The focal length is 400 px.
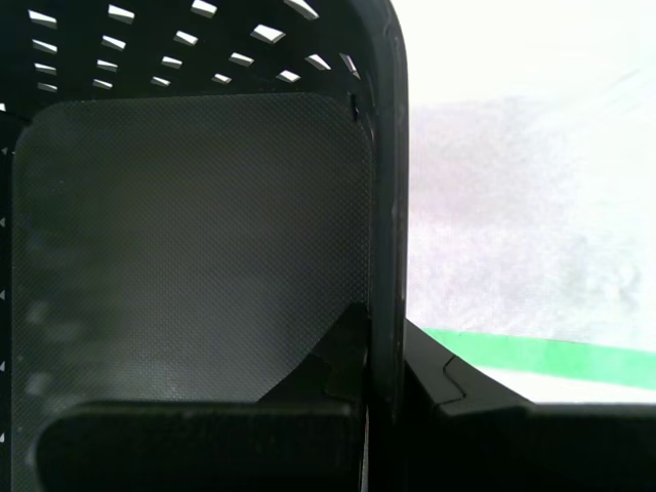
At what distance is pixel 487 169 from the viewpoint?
0.238 meters

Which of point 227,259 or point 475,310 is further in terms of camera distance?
point 475,310

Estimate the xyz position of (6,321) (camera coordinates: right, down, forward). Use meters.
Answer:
(-0.159, 0.035, 0.190)

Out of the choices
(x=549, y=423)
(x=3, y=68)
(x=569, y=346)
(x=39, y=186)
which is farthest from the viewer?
(x=569, y=346)

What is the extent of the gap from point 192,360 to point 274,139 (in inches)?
3.91

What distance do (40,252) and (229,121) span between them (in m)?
0.114

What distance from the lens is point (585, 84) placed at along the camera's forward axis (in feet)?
0.736

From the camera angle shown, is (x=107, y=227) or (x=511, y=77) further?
(x=511, y=77)

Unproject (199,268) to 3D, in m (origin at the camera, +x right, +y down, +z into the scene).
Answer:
(-0.058, 0.008, 0.169)

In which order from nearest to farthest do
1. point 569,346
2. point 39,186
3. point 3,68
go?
1. point 3,68
2. point 39,186
3. point 569,346

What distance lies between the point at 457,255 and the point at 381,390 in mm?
182

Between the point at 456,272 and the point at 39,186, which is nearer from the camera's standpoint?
the point at 39,186

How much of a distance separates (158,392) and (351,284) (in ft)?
0.327

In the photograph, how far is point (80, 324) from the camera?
183 millimetres

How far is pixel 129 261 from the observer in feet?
0.581

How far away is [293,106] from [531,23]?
0.578 feet

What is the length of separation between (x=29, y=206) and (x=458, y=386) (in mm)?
215

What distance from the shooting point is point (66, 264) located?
0.607 ft

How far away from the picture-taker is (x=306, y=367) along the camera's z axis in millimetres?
69

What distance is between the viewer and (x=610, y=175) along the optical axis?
21.5 centimetres

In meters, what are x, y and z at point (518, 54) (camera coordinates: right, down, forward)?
(0.111, -0.118, 0.239)

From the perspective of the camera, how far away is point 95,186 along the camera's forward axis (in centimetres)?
18.1

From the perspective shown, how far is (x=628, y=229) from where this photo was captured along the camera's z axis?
20.9cm
